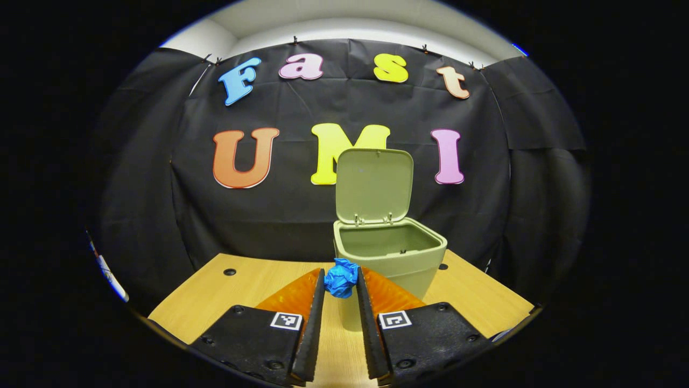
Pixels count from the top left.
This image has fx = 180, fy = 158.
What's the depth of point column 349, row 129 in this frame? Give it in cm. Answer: 63.6
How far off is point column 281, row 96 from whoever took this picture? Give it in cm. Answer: 58.3
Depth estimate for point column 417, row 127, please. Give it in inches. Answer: 25.7
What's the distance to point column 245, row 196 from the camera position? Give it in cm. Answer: 58.8
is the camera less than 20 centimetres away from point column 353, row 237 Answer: No.
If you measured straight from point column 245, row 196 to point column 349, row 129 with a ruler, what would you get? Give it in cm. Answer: 50.7
